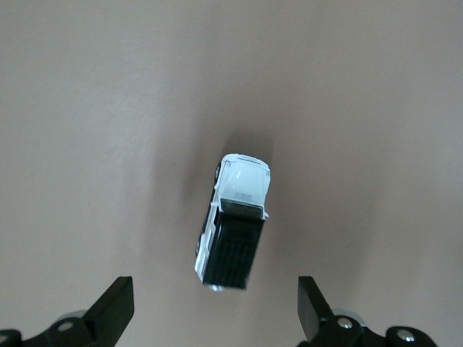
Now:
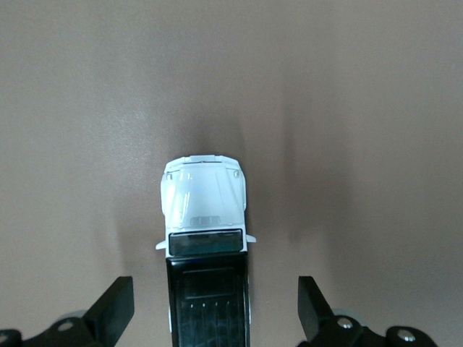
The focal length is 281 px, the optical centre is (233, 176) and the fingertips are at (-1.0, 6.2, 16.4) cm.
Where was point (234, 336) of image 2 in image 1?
[243, 266]
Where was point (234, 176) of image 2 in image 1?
[266, 175]
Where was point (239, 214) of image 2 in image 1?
[262, 197]
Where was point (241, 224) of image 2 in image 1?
[262, 204]
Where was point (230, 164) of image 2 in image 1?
[265, 166]
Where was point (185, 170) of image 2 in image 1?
[239, 163]
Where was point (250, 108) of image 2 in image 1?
[282, 134]
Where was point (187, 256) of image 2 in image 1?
[230, 214]
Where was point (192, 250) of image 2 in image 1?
[233, 211]
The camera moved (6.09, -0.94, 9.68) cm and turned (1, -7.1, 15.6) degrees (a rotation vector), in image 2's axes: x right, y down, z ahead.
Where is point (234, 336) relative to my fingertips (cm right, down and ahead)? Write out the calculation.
Same point in image 1: (243, 266)
Lens distortion: small
With the camera's turn undone = (243, 266) rotated by (-1, 7.1, -15.6) degrees = (303, 262)
Parallax in y = 262 − 336 = -74 px
Pixels from centre = 262 − 176 = 86 px
Depth = (focal length × move down − pixels from centre × move ahead) / parallax = (281 × (-0.94) − 86 × 9.68) / (-74) = (-264.14 − 832.48) / (-74) = -1096.62 / (-74) = 14.8 cm
Right of the camera = (x − centre x) × depth / focal length = (234 − 233) × 14.8 / 281 = 0.1 cm
Down from the camera = (y − centre y) × depth / focal length = (336 − 176) × 14.8 / 281 = 8.4 cm
Offset = (right, down, depth) − fingertips = (0.1, 8.4, 14.8) − (-1.0, 6.2, 16.4) = (1.1, 2.2, -1.6) cm
Would the fingertips close on that exact spot? no
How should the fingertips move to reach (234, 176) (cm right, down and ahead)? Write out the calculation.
Same point in image 1: (266, 175)
Lens distortion: small
With the camera's turn undone = (266, 175) rotated by (-1, 7.1, -15.6) degrees = (301, 166)
Parallax in x = 301 − 234 = 67 px
Pixels from centre = 301 − 233 = 68 px
Depth = (focal length × move right − pixels from centre × move ahead) / parallax = (281 × 6.09 − 68 × 9.68) / 67 = (1711.29 − 658.24) / 67 = 1053.05 / 67 = 15.7 cm
Right of the camera = (x − centre x) × depth / focal length = (234 − 233) × 15.7 / 281 = 0.1 cm
Down from the camera = (y − centre y) × depth / focal length = (176 − 176) × 15.7 / 281 = 0.0 cm
Offset = (right, down, depth) − fingertips = (0.1, 0.0, 15.7) − (-1.0, 6.2, 16.4) = (1.1, -6.2, -0.7) cm
Would the fingertips close on that exact spot? no
